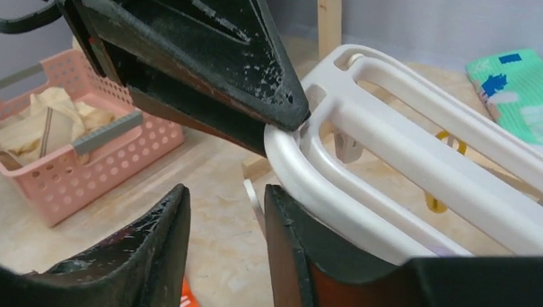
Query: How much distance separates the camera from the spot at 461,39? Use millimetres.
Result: 598mm.
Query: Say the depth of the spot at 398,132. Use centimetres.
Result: 15.0cm.
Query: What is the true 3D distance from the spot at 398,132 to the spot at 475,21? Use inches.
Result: 20.5in.
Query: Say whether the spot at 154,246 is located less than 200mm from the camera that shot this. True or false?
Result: True.
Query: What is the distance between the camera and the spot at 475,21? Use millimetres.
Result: 573mm.
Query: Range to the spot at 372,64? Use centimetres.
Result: 18.8cm.
